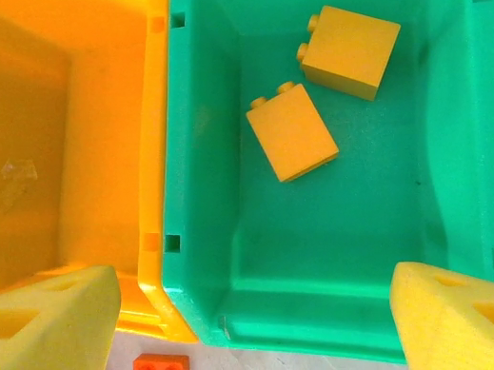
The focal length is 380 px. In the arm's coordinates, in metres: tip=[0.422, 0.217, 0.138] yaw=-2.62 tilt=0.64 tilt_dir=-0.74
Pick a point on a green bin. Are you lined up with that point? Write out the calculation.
Green bin: at (200, 199)
Where the gripper would land if lowered straight down: (300, 237)
Error right in the picture: about -0.035 m
Error up in the picture: about 0.021 m
Picture right, in the arm's axes = (cos(yaw), sin(yaw)) = (cos(-2.62), sin(-2.62)) = (-0.867, -0.498)
Picture up, in the arm's axes = (-sin(yaw), cos(yaw)) = (0.498, -0.867)
Move = error right * picture right + error up * picture up = -0.035 * (-0.867, -0.498) + 0.021 * (0.498, -0.867) = (0.041, -0.001) m
Target = tip + move = (0.422, 0.217) + (0.041, -0.001) = (0.463, 0.216) m
Length of the move = sqrt(0.041^2 + (-0.001)^2) = 0.041 m
Lined up (within 0.02 m)? 0.041 >= 0.02, so no
